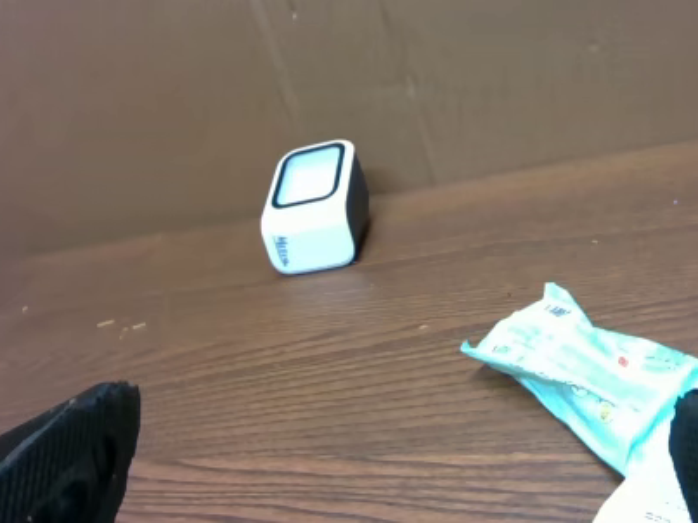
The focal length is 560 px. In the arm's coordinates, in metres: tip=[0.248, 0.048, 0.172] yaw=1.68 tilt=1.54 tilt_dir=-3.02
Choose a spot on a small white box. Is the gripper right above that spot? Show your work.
Small white box: at (316, 208)
Spot straight below the gripper: below the image
Offset right in the image ≈ -0.127 m
Offset up in the image ≈ 0.403 m
Image right, in the arm's axes = (cos(yaw), sin(yaw)) = (cos(1.68), sin(1.68)) = (-0.109, 0.994)
Image up, in the arm's axes = (-sin(yaw), cos(yaw)) = (-0.994, -0.109)
Move = offset right * image right + offset up * image up = -0.127 * (-0.109, 0.994) + 0.403 * (-0.994, -0.109) = (-0.387, -0.170) m
New position = tip + move = (0.248, 0.048) + (-0.387, -0.170) = (-0.139, -0.122) m
Distance to move = sqrt((-0.387)^2 + (-0.170)^2) = 0.423 m
Lined up (within 0.02 m)? 0.423 >= 0.02, so no
